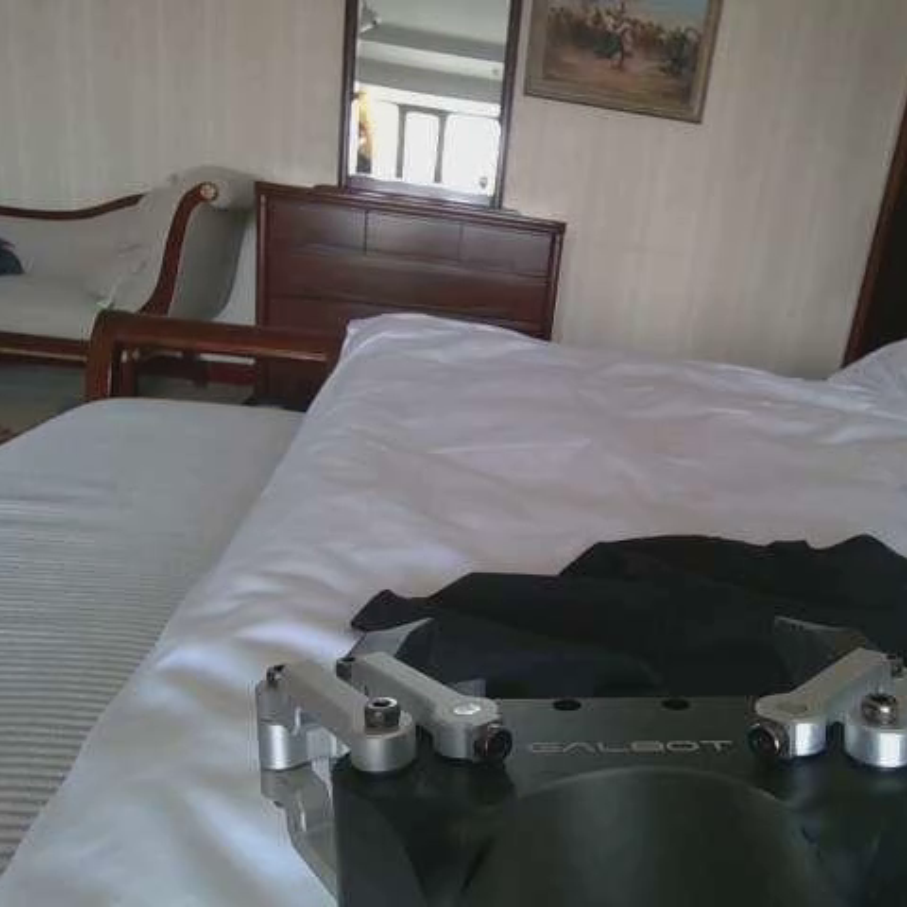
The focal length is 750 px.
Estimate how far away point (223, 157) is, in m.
3.088
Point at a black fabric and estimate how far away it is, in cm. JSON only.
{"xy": [649, 615], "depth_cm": 43.7}
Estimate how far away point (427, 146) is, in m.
3.155
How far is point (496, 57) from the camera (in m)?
3.081
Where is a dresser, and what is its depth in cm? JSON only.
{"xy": [342, 256], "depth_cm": 283.2}
